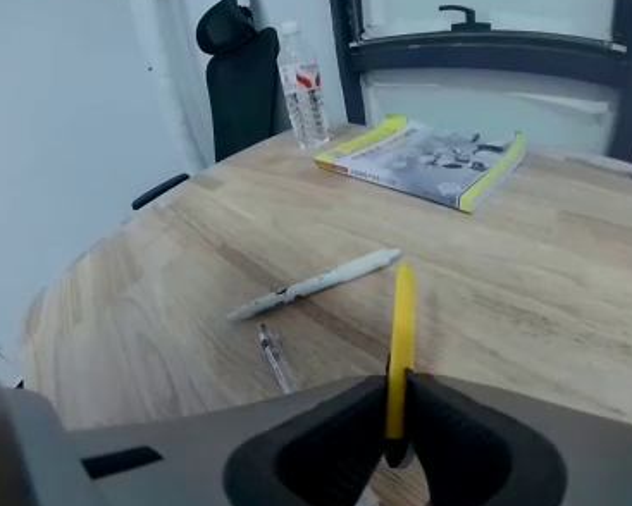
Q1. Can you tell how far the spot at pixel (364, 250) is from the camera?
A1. 22.7 cm

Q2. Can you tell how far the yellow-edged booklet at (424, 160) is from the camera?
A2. 30.2 cm

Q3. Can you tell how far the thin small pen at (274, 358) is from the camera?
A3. 17.3 cm

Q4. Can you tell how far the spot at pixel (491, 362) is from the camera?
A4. 11.9 cm

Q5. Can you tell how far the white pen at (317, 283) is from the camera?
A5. 20.4 cm

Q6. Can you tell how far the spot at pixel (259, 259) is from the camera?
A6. 26.4 cm

